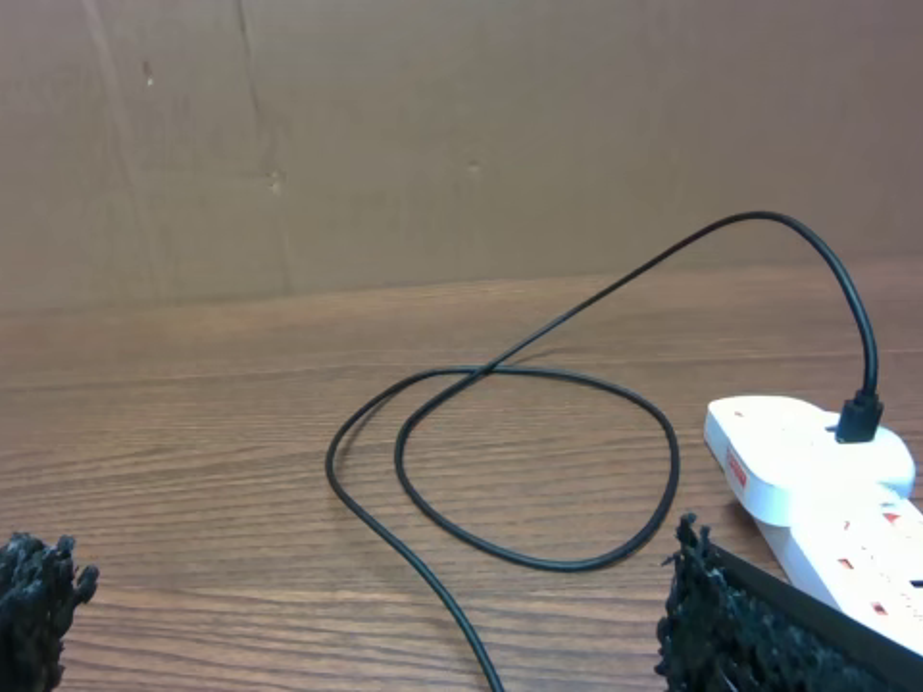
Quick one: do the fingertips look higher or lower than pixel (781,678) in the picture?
higher
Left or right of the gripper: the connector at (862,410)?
right
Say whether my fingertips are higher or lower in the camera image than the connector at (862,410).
lower
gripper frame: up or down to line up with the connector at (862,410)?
down
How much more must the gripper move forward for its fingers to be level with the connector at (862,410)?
6 in
